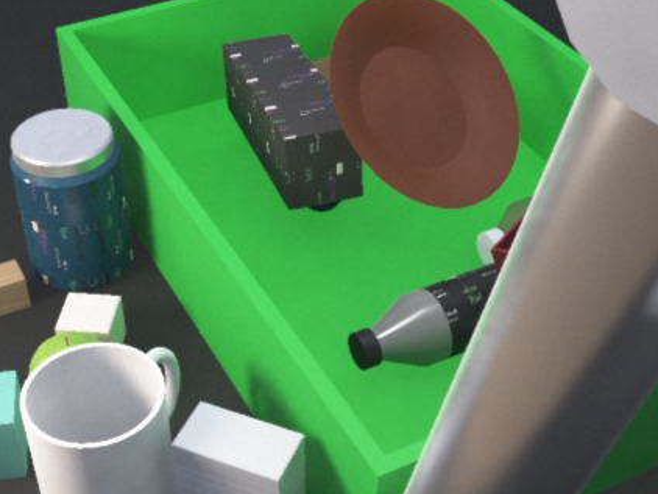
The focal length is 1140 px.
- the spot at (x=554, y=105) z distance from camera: 107 cm
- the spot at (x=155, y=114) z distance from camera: 116 cm
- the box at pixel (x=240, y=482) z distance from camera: 71 cm
